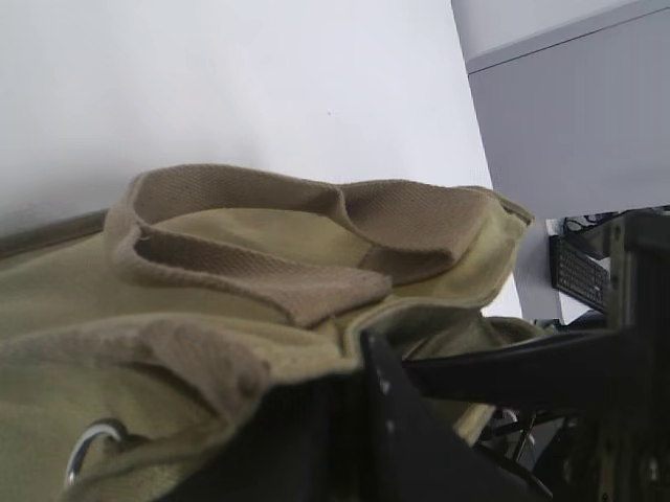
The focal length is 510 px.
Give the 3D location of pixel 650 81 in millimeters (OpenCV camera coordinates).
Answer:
(703, -341, 1157)

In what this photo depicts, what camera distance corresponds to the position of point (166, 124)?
328mm

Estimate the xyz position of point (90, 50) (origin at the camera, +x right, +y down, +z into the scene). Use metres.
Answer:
(-0.139, -0.104, 0.295)

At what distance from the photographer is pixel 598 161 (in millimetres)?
1260

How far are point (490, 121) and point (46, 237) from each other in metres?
1.291

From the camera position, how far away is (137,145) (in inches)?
12.22

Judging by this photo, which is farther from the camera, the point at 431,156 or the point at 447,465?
the point at 431,156

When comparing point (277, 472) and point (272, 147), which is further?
point (272, 147)

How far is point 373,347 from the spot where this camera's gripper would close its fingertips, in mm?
19

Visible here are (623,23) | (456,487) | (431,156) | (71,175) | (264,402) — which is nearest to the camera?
(456,487)

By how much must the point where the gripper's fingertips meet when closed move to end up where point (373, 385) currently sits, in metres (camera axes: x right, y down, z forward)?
(0.004, -0.008, -0.028)

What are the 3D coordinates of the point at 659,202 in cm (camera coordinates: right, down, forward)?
(75.8, -7.4, 121.6)

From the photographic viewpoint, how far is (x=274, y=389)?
0.293ft

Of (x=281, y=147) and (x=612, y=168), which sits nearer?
(x=281, y=147)

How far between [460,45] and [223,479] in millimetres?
768

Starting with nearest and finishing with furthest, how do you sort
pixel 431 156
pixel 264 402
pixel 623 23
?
pixel 264 402
pixel 431 156
pixel 623 23

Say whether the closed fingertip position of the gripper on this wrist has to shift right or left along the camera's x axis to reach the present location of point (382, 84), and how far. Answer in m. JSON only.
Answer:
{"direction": "right", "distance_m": 0.047}

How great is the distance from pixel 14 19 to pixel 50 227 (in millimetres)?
108

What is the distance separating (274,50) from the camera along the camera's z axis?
414 millimetres

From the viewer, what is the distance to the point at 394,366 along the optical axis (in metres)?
0.098

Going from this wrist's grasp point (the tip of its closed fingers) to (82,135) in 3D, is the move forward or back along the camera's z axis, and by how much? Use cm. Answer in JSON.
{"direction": "forward", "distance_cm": 16.5}

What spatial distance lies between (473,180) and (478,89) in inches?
31.57

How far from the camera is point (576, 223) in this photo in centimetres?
154.6

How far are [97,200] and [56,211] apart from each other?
24 mm

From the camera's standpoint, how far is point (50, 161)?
0.271m

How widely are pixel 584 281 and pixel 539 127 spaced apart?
55.4cm

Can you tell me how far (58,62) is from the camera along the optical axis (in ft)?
0.919
